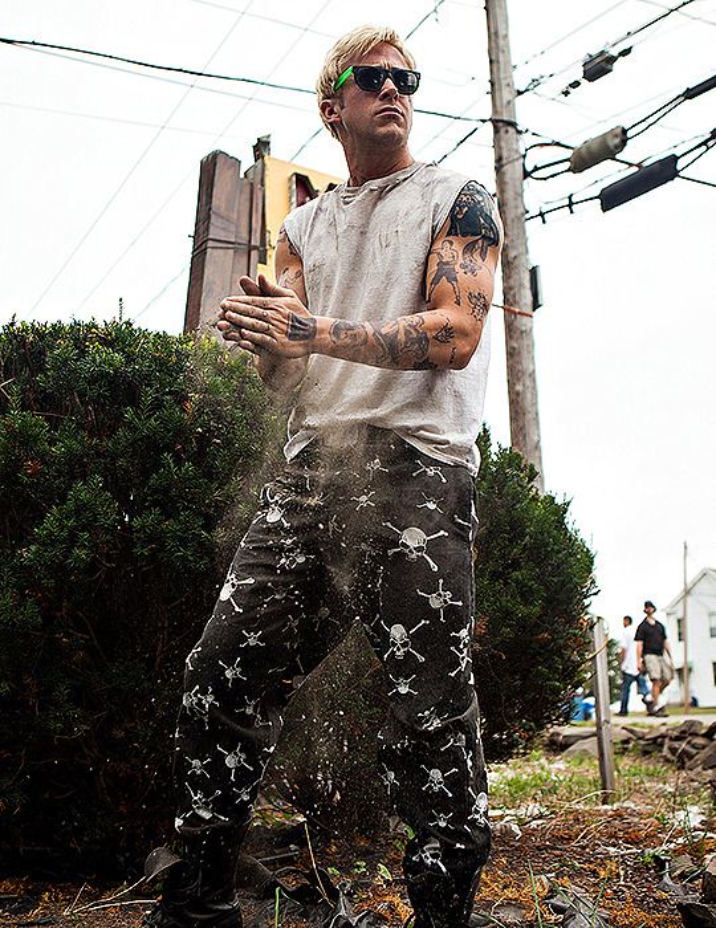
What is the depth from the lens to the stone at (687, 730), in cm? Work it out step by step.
Opposite edges: (668, 733), (705, 726)
Physical size parallel to the image plane ≈ 36.8 cm
Apparent size = √((705 - 668)² + (733 - 726)²) = 38 px
Focal length ≈ 910 px
Distance from the camera = focal length · physical size / apparent size = 910 · 36.8 / 38 = 881.3 cm
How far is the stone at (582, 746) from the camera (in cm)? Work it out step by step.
Opposite edges: (563, 752), (597, 749)
Physical size parallel to the image plane ≈ 35.5 cm
Apparent size = √((597 - 563)² + (752 - 749)²) = 34 px
Distance from the camera = focal length · physical size / apparent size = 910 · 35.5 / 34 = 950.1 cm
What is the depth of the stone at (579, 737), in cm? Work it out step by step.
Opposite edges: (560, 739), (595, 738)
Physical size parallel to the image plane ≈ 38.7 cm
Apparent size = √((595 - 560)² + (739 - 738)²) = 35 px
Distance from the camera = focal length · physical size / apparent size = 910 · 38.7 / 35 = 1006.2 cm
